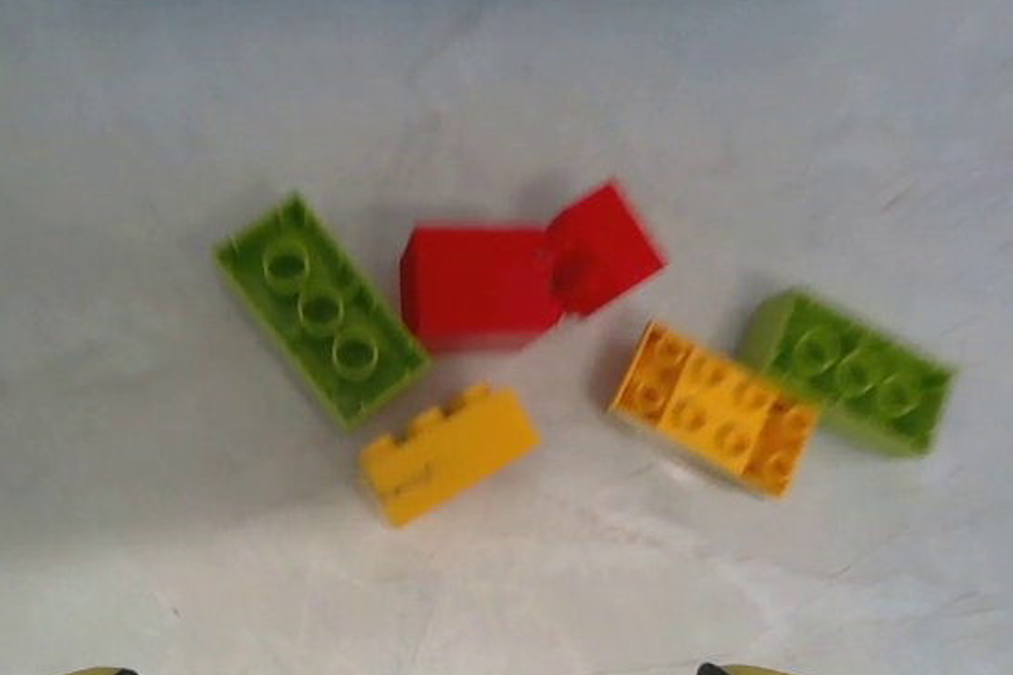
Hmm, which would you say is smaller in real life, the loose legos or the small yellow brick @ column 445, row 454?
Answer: The small yellow brick
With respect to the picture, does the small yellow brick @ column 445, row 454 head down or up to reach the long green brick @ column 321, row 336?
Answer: Up
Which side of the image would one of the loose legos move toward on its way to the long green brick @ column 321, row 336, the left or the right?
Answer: Left
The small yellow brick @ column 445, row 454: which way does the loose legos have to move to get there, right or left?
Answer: Left
